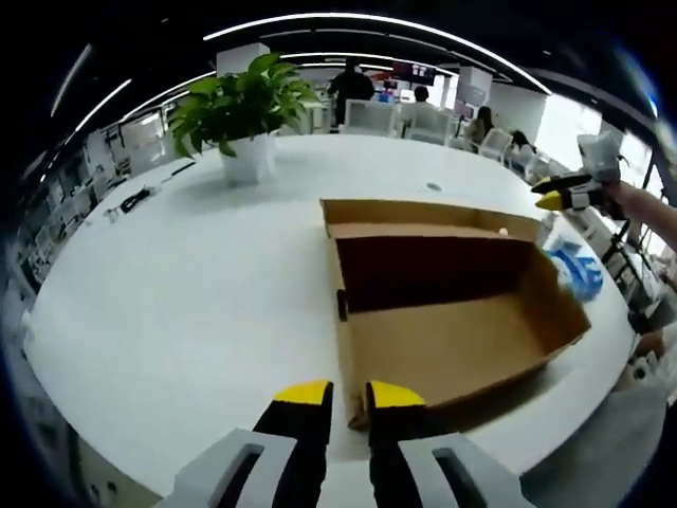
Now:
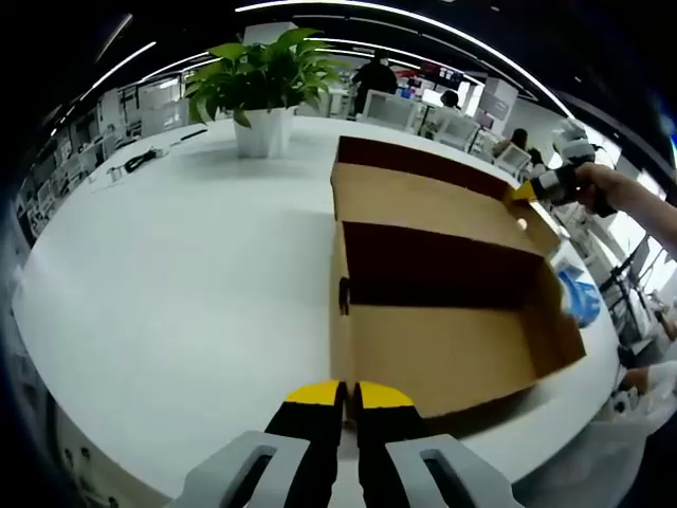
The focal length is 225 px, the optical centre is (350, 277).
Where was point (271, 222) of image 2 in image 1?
[268, 243]
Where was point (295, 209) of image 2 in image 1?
[289, 227]
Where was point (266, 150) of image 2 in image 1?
[254, 176]
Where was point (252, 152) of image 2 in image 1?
[241, 180]
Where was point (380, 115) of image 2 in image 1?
[362, 123]
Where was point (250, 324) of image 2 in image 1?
[259, 339]
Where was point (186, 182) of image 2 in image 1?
[183, 216]
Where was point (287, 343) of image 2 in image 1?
[295, 352]
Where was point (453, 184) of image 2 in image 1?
moved
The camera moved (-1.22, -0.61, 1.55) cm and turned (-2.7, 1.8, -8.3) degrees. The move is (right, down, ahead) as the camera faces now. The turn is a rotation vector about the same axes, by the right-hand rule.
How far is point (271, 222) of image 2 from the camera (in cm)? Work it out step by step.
In image 1: (268, 243)
Lens distortion: small
With the camera's turn undone = (268, 243) rotated by (2.7, -1.8, 8.3) degrees = (266, 219)
Disparity in x = 266 - 271 = -5 px, too small to triangulate
Depth ≈ 30.4 cm
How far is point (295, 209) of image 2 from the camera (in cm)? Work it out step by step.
In image 1: (289, 227)
Lens distortion: small
With the camera's turn undone = (289, 227) rotated by (2.7, -1.8, 8.3) degrees = (289, 206)
Disparity in x = 289 - 295 = -6 px, too small to triangulate
Depth ≈ 33.2 cm
